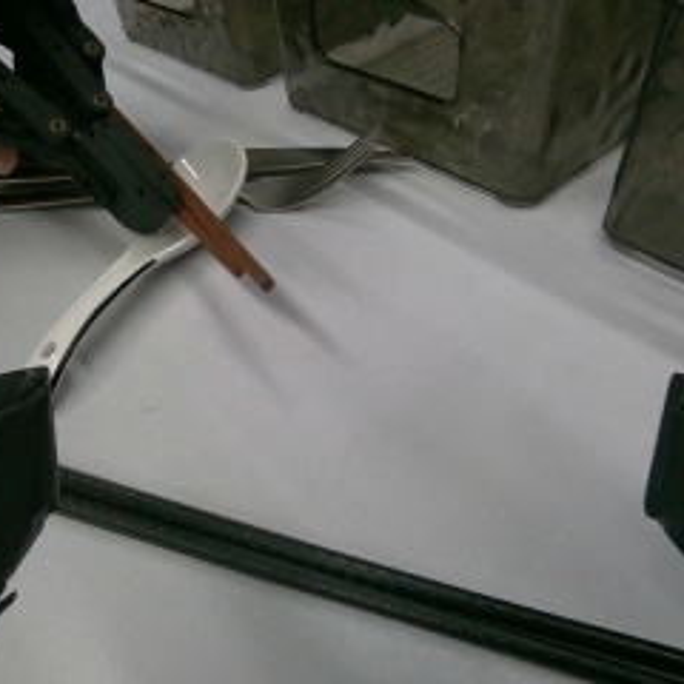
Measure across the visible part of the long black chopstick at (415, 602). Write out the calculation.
Actual span ≈ 1.0 cm
Edges: (410, 623), (423, 579)
Span in pixels = √((423 − 410)² + (623 − 579)²) = 46 px
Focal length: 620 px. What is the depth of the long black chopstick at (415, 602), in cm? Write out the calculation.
Distance from the camera = focal length × actual span ÷ span in pixels = 620 × 1.0 ÷ 46 = 13.5 cm
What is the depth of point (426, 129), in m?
0.25
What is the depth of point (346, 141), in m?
0.28
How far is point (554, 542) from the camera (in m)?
0.14
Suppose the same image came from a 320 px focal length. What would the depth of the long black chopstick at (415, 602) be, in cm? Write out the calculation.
Distance from the camera = focal length × actual span ÷ span in pixels = 320 × 1.0 ÷ 46 = 7.0 cm
